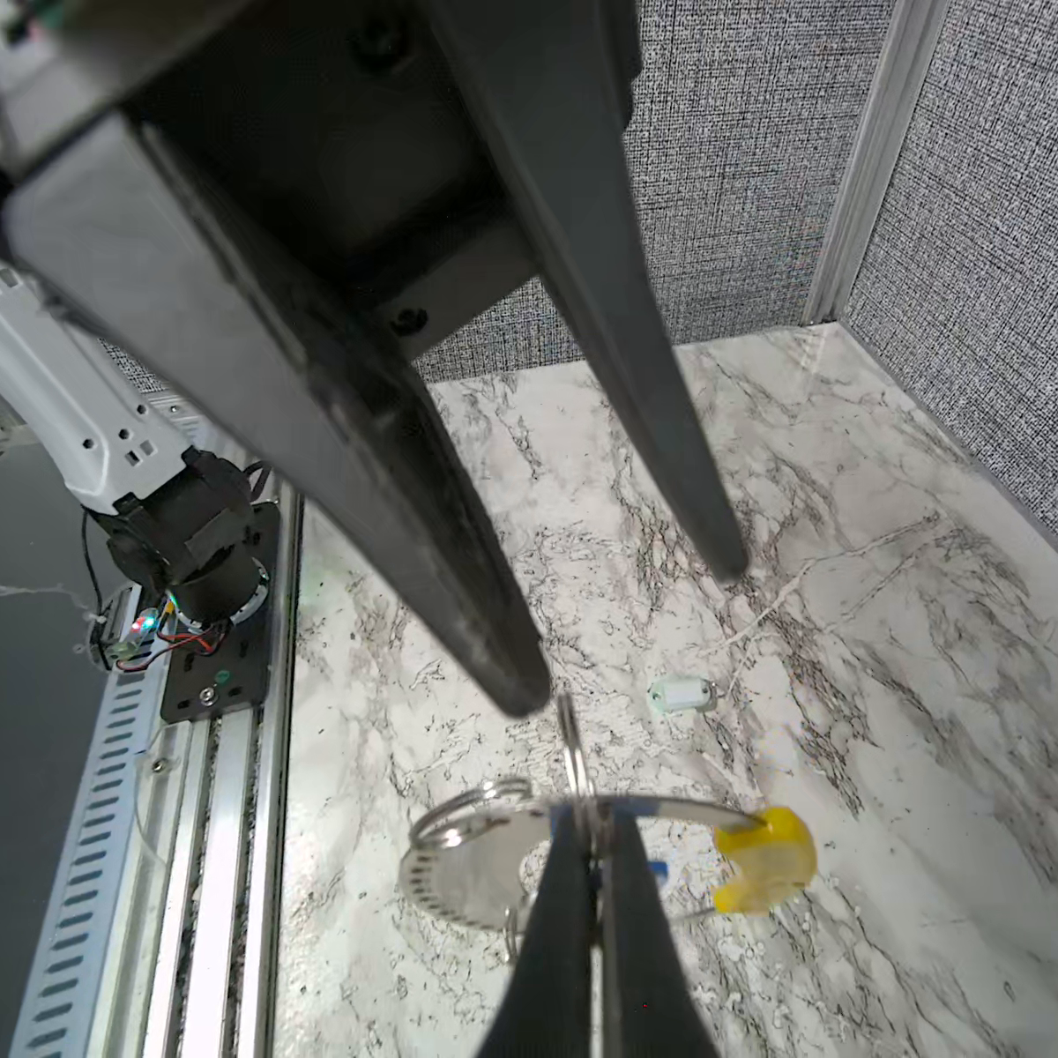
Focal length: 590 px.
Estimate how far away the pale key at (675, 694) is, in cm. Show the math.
Real size ≈ 5.3 cm
Edge pixels: (647, 694), (713, 694)
Size in pixels = 713 − 647 = 66 px
Depth = focal length × real size / size in pixels = 590 × 5.3 / 66 = 47.4 cm
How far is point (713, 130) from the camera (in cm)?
68.5
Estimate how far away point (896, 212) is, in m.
0.748
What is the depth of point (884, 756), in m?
0.446
